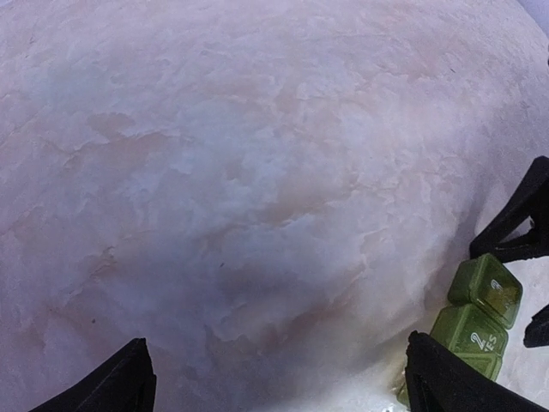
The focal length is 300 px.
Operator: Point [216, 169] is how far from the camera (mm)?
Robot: about 143 millimetres
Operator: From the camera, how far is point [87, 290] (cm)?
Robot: about 11.5 centimetres
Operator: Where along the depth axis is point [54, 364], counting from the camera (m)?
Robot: about 0.101 metres
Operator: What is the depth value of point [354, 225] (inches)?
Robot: about 5.7 inches
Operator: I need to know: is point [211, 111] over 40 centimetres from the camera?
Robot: no
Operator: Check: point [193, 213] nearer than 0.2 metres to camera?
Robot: yes
